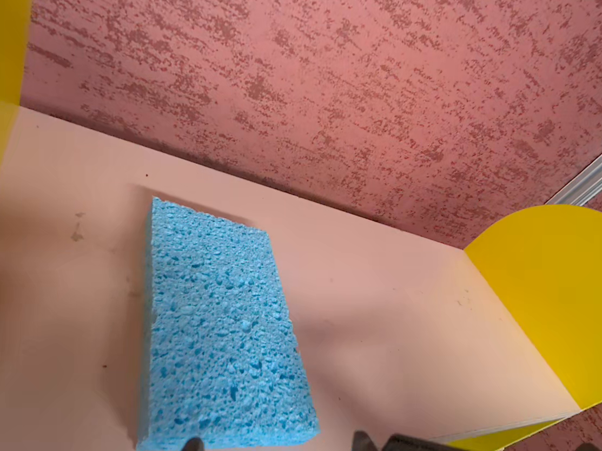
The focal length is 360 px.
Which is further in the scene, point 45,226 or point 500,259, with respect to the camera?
point 500,259

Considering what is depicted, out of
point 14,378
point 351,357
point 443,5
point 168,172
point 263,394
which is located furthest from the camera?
point 443,5

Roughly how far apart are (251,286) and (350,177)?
35.5 centimetres

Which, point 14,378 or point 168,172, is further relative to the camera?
point 168,172

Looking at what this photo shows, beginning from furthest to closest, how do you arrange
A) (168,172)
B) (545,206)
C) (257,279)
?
(545,206) → (168,172) → (257,279)

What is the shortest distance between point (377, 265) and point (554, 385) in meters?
0.220

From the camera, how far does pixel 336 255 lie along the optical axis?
0.990ft

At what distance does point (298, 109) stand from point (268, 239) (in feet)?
0.770

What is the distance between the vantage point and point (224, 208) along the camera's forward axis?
257 millimetres

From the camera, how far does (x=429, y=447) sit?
130mm

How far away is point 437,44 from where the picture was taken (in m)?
0.426

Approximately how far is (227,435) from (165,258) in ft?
0.268

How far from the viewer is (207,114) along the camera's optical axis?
39.7cm

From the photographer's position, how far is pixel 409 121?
489 millimetres

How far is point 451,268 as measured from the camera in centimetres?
42.9

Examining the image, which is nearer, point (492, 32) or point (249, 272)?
point (249, 272)

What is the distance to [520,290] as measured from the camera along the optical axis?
435 millimetres

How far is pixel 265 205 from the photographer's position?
0.290 metres

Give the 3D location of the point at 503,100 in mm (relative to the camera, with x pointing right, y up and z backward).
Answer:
(268, 155, -516)

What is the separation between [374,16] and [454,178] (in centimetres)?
30.0

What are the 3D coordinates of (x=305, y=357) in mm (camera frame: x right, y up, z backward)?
(2, -71, -205)

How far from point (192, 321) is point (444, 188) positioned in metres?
0.534

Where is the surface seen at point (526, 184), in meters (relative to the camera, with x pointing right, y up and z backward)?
(0.391, 0.065, -0.670)
